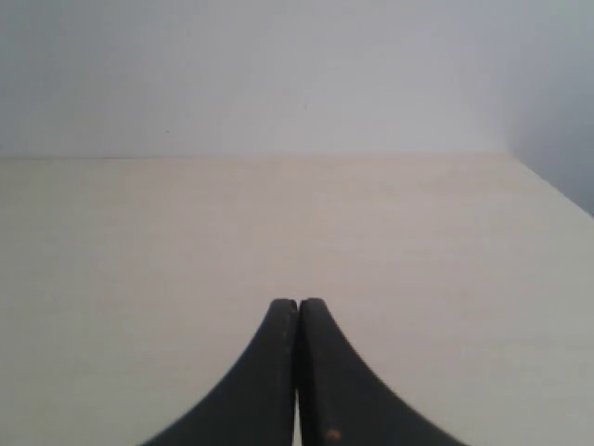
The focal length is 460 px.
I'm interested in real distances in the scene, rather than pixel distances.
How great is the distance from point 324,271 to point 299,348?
0.365 metres

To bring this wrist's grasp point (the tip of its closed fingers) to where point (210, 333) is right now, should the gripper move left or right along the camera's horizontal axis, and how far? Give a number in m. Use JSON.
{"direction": "left", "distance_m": 0.071}

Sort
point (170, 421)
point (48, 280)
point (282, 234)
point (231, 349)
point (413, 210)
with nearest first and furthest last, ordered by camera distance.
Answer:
point (170, 421)
point (231, 349)
point (48, 280)
point (282, 234)
point (413, 210)

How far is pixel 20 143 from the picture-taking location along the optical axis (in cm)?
68.7

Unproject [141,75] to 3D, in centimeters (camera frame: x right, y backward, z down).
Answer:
(-21.7, -64.9, -18.2)

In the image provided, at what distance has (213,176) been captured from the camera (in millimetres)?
652

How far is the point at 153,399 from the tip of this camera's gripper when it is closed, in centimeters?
25.3

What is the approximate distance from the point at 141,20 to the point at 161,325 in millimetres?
422

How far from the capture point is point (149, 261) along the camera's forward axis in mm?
469

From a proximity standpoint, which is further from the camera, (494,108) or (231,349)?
(494,108)

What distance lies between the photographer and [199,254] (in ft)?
1.584

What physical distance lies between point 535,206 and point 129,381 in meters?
0.523

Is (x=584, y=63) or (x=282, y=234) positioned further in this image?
(x=584, y=63)

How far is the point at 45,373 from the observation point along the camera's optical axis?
345 millimetres

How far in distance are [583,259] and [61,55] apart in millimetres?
692

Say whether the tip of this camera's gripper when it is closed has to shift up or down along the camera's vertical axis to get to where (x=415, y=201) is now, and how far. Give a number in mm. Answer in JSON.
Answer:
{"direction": "up", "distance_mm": 37}

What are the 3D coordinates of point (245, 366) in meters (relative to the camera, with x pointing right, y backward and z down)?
(-0.009, -0.084, 0.029)

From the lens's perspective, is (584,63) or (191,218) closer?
(191,218)

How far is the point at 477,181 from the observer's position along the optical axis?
0.663 m

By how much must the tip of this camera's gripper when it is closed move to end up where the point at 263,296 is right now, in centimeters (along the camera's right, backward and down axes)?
(-3.0, -30.5, 5.3)

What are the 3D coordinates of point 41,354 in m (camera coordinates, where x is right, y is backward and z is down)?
(-0.198, -0.360, 0.116)

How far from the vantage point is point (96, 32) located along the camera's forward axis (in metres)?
0.617

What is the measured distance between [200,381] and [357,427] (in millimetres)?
304

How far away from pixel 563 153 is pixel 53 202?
30.09 inches

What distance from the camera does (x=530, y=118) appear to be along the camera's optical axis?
719 millimetres

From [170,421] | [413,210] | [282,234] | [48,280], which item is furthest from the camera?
[413,210]

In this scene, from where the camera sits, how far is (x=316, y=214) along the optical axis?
565 mm
